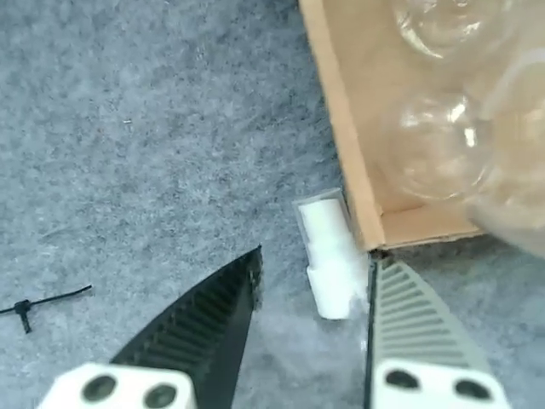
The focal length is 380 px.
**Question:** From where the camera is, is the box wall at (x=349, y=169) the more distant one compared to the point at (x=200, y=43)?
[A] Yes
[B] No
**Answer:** [B]

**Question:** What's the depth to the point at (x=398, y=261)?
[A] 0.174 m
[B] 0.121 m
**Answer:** [B]

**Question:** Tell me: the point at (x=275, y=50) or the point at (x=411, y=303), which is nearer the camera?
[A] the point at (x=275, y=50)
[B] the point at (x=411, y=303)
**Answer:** [B]

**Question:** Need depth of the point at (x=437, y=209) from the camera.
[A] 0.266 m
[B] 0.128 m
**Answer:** [B]

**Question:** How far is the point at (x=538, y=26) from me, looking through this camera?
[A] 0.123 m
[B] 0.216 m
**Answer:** [A]

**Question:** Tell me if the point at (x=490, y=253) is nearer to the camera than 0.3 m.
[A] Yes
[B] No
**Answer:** [A]

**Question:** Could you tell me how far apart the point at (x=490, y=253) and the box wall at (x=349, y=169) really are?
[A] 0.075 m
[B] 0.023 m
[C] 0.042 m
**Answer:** [A]

